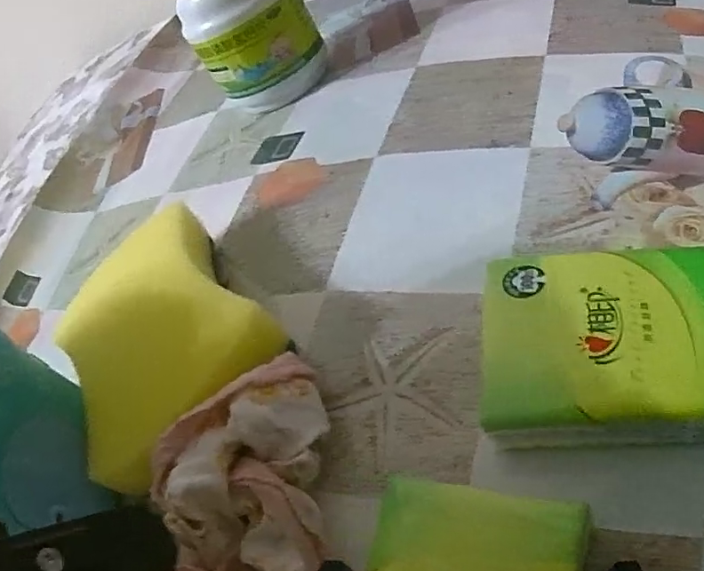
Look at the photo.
Q1. Of the two, pixel x=412, y=184 and pixel x=187, y=107, which is closest to the camera?
A1. pixel x=412, y=184

Q2. Of the two, pixel x=308, y=64 and pixel x=664, y=302, which is closest to the camera?
A2. pixel x=664, y=302

Q3. Of the two, pixel x=200, y=150 and pixel x=339, y=264, which is closest to the camera?
A3. pixel x=339, y=264

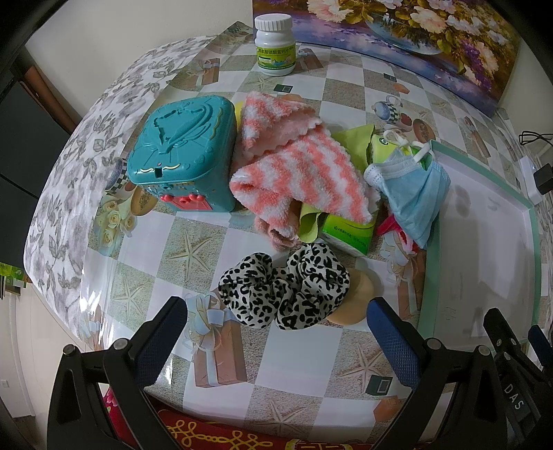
Q4. Of the two, pixel x=345, y=276 and pixel x=120, y=256, which is closest to the camera?
A4. pixel x=345, y=276

Q5. Of the two, pixel x=104, y=170 and pixel x=397, y=362, which is closest to the camera?
A5. pixel x=397, y=362

Q6. Of the two, pixel x=351, y=207 and pixel x=168, y=260, which is closest to the camera?
A6. pixel x=351, y=207

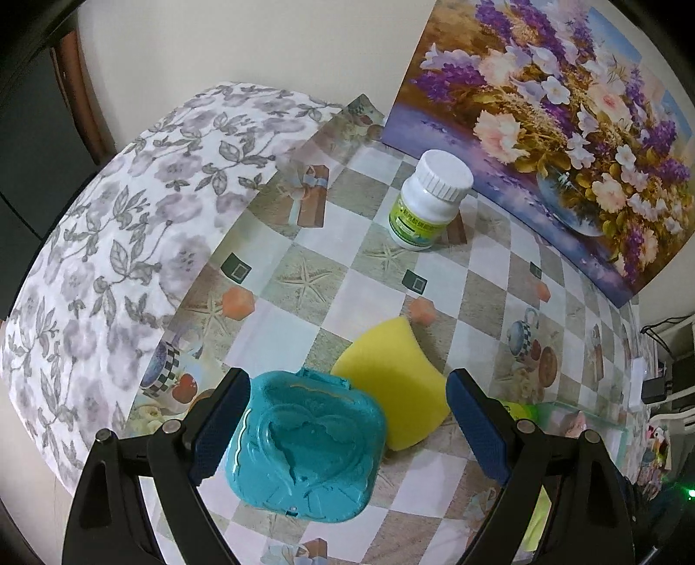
Q7. Of the two, pixel x=425, y=492 and pixel x=258, y=210, which is closest to the camera?
A7. pixel x=425, y=492

Q8. Of the two, pixel x=263, y=302 and pixel x=274, y=152, which is closest to the camera?
A8. pixel x=263, y=302

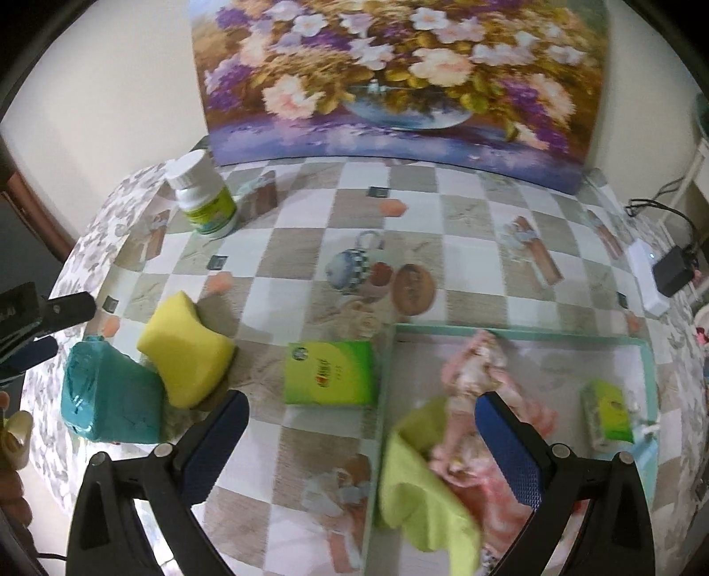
Q9. Of the two, pixel x=194, y=301 and pixel x=152, y=188, which is closest to the camera?
A9. pixel x=194, y=301

Q10. Of the two, pixel x=305, y=144 and pixel x=492, y=134, which is closest to the camera?
A10. pixel x=492, y=134

